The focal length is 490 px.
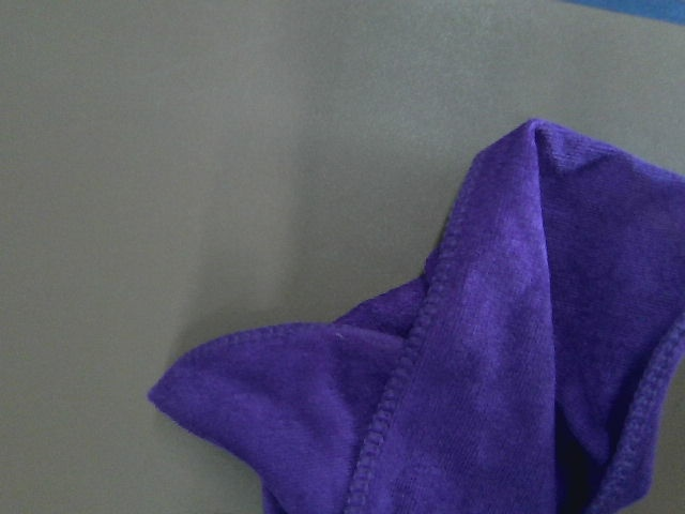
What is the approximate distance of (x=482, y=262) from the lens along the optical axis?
16.3cm

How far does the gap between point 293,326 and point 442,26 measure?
131 mm

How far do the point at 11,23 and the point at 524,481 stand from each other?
0.872 feet

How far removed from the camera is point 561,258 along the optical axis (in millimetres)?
186

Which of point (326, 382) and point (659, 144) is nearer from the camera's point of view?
point (326, 382)

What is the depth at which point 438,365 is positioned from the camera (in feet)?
0.54

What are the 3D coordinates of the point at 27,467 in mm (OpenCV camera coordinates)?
(-125, 84, 194)

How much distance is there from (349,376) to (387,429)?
0.071ft

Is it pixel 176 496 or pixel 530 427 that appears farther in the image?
pixel 176 496

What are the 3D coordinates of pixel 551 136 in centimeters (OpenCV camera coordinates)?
(7.4, -4.3, 17.7)

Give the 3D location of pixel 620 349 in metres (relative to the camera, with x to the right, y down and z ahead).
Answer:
(0.100, 0.034, 0.178)

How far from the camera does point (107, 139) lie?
0.20 metres

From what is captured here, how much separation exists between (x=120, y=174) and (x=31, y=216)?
4.0 cm

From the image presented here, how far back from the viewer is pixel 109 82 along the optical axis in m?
0.20

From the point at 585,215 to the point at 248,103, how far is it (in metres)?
0.14

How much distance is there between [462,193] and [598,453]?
3.89 inches

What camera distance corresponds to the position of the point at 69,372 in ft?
0.64

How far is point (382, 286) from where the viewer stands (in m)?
0.19

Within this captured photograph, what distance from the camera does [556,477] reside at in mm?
169

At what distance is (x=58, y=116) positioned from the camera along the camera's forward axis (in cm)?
20.1

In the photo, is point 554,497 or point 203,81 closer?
point 554,497
